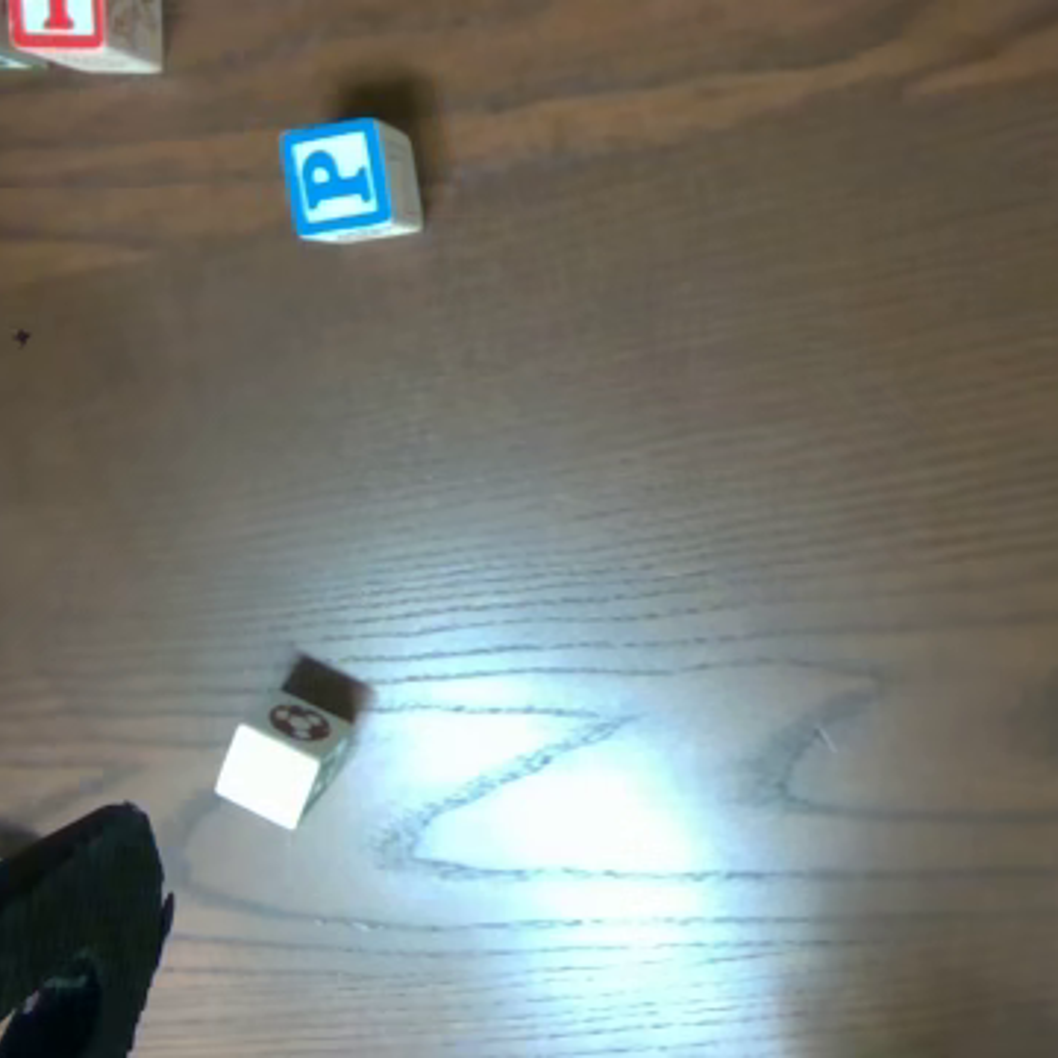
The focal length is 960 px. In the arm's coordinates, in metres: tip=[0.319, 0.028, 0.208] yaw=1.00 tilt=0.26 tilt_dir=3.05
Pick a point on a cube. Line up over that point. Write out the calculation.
Cube: at (348, 163)
Where the gripper would land: (697, 499)
Error right in the image ≈ -0.100 m
Error up in the image ≈ 0.101 m
Image right, in the arm's axes = (cos(yaw), sin(yaw)) = (cos(1.00), sin(1.00)) = (0.540, 0.841)
Image up, in the arm's axes = (-sin(yaw), cos(yaw)) = (-0.841, 0.540)
Move = error right × image right + error up × image up = -0.100 × (0.540, 0.841) + 0.101 × (-0.841, 0.540) = (-0.139, -0.030) m
Target = tip + move = (0.319, 0.028) + (-0.139, -0.030) = (0.180, -0.002) m
Distance to move = √((-0.139)² + (-0.030)²) = 0.142 m
Already lined up (within 0.02 m)? 0.142 ≥ 0.02, so no
